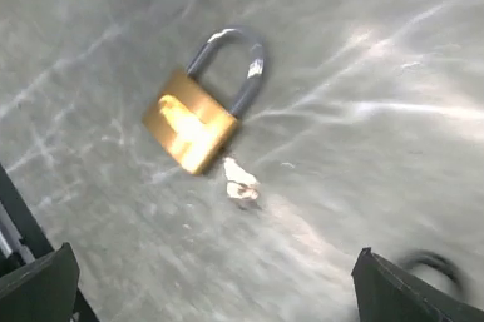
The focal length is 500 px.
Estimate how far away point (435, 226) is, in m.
0.282
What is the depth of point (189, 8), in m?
0.371
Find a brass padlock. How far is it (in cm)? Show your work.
Position in the image: (192, 125)
Edges: (165, 149), (256, 38)
Size in the image = √((256 - 165)² + (149 - 38)²) = 144 px
Physical size ≈ 10.1 cm
Distance = focal length × physical size / size in the image = 500 × 10.1 / 144 = 35.1 cm
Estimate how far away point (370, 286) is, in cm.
13.3
